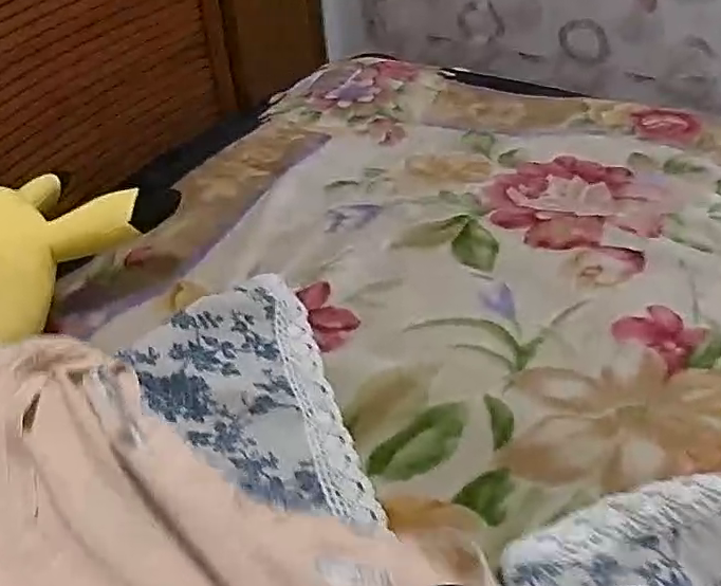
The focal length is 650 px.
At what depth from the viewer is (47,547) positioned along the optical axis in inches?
5.82

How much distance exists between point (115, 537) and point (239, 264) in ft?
2.084

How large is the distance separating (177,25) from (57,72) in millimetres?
254

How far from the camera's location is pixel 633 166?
0.884 m

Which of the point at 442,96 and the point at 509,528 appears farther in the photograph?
the point at 442,96

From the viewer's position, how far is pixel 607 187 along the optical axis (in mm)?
836

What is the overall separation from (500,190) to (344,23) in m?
1.431

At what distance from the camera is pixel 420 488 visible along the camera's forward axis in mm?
460

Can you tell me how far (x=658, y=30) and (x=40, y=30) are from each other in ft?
4.556

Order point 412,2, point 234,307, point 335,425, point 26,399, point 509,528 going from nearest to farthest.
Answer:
point 26,399 → point 509,528 → point 335,425 → point 234,307 → point 412,2

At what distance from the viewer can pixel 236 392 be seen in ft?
1.745

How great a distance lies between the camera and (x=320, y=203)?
2.932ft

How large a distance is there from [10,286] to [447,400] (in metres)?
0.436

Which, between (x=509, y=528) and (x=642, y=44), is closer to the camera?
(x=509, y=528)

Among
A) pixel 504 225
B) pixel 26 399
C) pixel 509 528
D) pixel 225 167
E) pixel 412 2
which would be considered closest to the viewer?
pixel 26 399

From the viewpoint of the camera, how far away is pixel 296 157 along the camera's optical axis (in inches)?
39.75

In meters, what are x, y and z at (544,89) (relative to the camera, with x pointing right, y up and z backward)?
(0.329, 0.405, -1.237)

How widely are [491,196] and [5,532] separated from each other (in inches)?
30.01

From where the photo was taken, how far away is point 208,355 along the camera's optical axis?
0.562 m

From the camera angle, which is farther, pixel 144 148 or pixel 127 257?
pixel 144 148

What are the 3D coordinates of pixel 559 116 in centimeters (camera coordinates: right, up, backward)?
(30.9, 30.1, -106.2)

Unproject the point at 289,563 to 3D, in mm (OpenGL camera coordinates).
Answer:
(-16, -54, -130)

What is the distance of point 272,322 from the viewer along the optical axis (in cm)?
61.2
